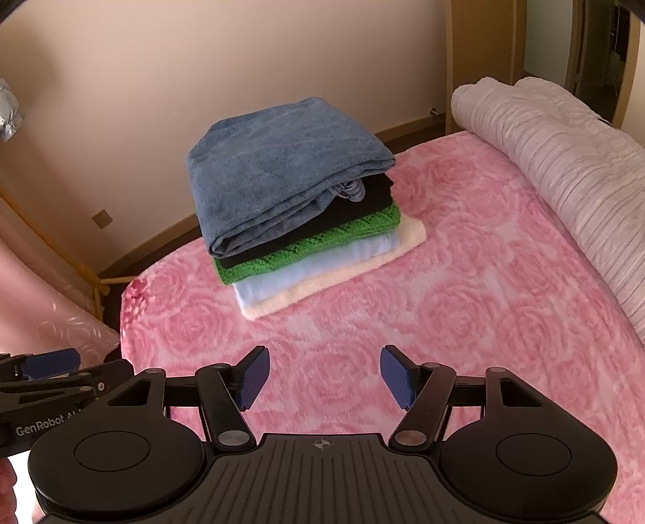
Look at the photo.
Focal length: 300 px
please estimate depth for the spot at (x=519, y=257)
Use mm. About 468 mm
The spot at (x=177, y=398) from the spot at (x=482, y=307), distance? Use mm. About 467 mm
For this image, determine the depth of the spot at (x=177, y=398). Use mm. About 83 mm
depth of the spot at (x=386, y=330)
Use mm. About 443 mm
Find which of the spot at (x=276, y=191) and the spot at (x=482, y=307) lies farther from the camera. The spot at (x=482, y=307)
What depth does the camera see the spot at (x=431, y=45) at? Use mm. About 1201 mm
